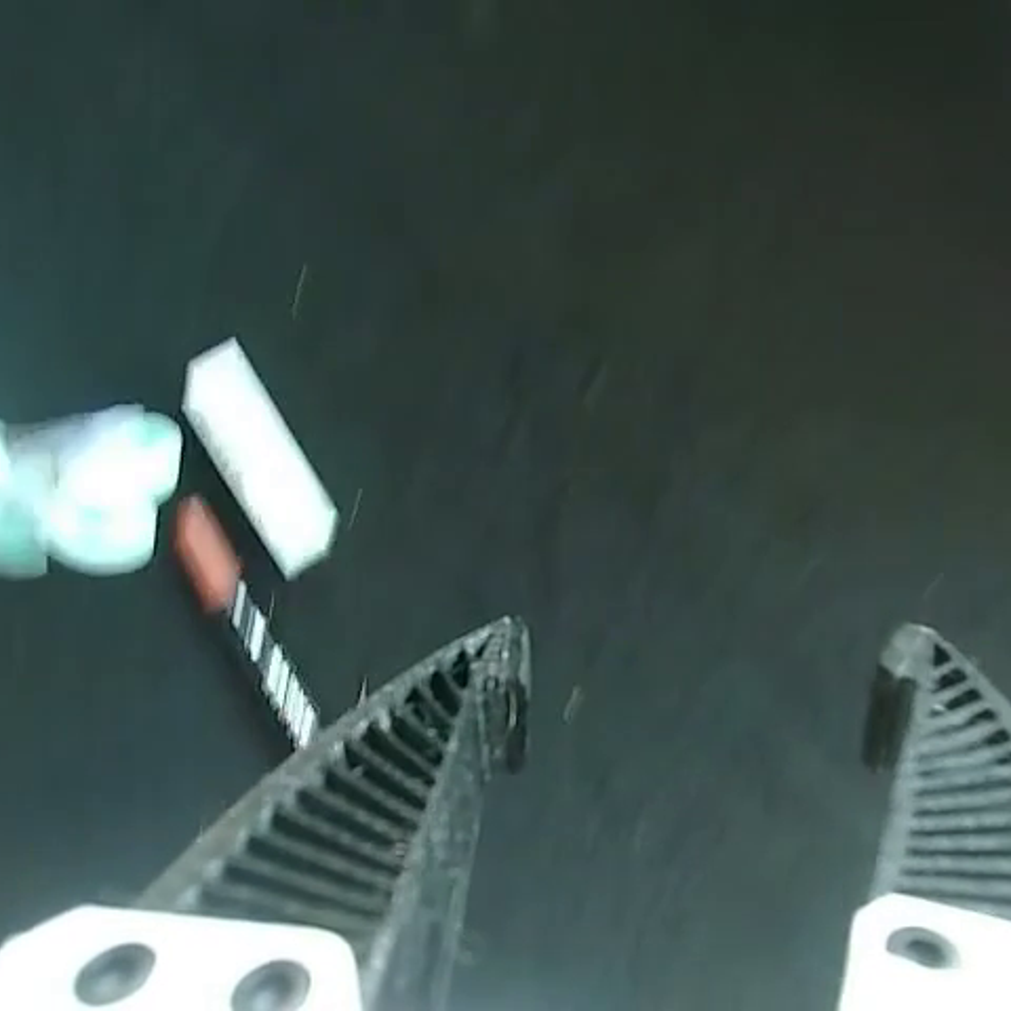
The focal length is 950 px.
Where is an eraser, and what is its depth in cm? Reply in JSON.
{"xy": [258, 458], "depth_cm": 30.8}
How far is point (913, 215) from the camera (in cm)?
38.6
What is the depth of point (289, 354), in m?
0.312
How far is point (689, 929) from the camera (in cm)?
31.5
